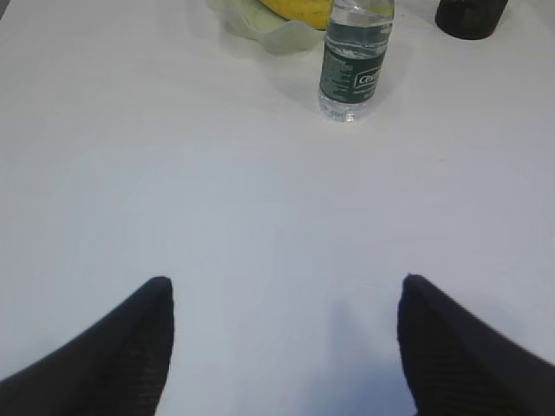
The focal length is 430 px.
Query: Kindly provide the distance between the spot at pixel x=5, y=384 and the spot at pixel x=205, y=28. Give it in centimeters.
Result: That's roughly 55.9 centimeters.
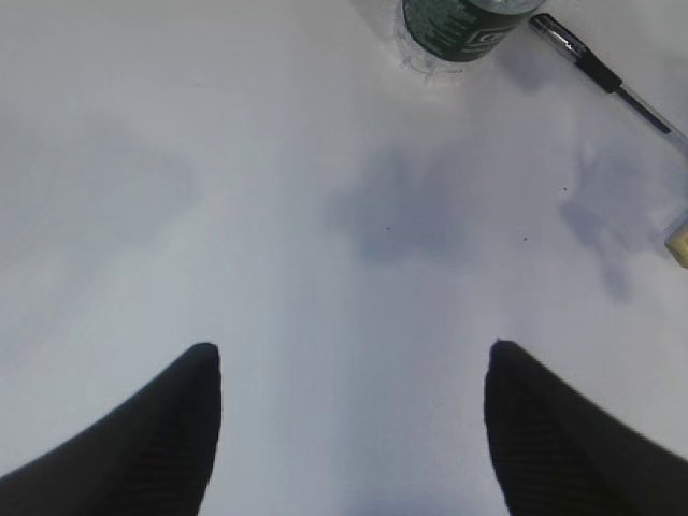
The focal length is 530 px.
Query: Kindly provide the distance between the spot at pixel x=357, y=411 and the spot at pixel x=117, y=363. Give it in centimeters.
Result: That's roughly 13.0 centimeters.
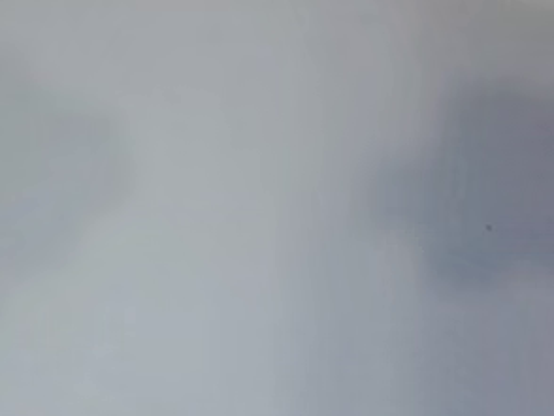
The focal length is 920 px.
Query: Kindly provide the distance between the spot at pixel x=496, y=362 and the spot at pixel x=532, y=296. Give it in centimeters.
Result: That's roughly 2.5 centimeters.
